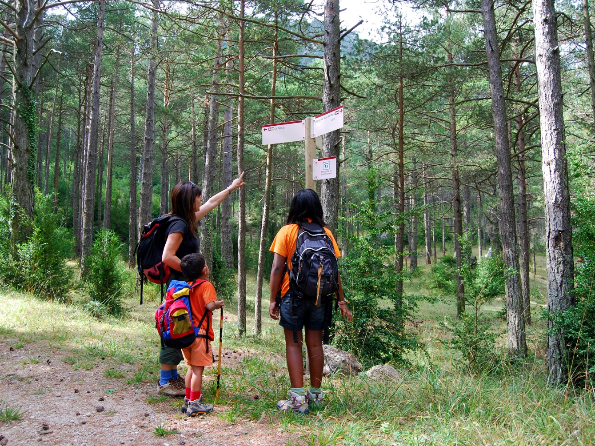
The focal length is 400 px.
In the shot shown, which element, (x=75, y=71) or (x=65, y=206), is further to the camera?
(x=65, y=206)

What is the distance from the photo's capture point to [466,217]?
30.7 metres

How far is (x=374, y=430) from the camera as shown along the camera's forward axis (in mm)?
2911

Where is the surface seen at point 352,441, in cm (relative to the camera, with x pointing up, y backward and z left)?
(-145, -267, -37)

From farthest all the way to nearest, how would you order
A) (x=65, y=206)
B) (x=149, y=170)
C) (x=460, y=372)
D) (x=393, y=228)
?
(x=65, y=206) → (x=149, y=170) → (x=393, y=228) → (x=460, y=372)

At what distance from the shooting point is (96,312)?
7.37 metres

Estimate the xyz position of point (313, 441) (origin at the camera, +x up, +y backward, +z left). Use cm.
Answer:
(-146, -269, -11)

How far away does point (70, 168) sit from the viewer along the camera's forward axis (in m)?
30.7

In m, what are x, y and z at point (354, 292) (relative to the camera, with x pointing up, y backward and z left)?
(-0.92, -5.30, -0.75)

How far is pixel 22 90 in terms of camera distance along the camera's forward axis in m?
8.12

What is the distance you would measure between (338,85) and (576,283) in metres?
3.79

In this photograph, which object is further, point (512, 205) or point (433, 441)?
point (512, 205)

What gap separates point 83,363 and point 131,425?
5.59ft

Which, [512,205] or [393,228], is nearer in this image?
[393,228]

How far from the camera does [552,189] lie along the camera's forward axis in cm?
501

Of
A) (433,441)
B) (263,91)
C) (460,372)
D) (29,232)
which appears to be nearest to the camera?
(433,441)

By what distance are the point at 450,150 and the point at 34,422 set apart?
1488cm

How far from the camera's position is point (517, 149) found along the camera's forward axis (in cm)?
1481

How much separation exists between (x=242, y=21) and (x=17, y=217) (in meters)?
5.93

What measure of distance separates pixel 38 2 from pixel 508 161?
34.2 ft

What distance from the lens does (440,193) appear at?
127ft

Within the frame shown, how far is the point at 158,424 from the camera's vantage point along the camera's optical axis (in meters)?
3.04

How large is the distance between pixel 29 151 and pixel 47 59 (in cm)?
211
